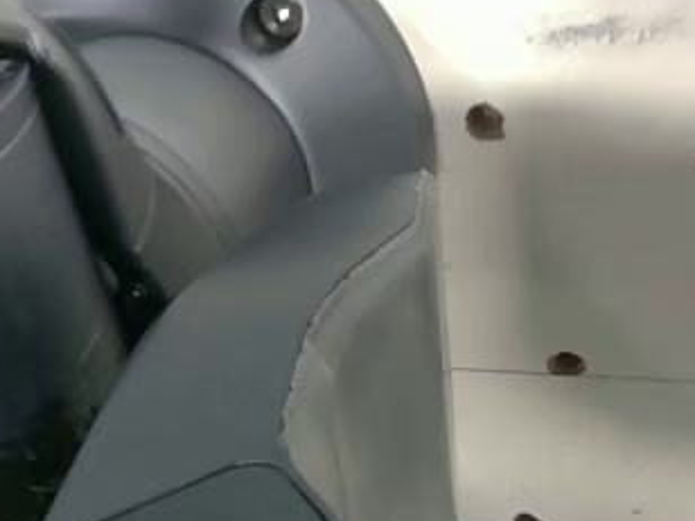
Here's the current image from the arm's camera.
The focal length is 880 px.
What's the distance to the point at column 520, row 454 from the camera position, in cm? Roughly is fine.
Around 25 cm.
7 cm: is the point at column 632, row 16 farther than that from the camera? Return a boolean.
true
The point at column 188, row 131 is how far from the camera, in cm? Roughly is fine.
16 cm or so.
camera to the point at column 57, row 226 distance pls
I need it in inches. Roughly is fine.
Estimated at 5 in.
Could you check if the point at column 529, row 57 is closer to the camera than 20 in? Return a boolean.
true
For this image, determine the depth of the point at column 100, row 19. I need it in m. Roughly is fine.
It's roughly 0.18 m from the lens.
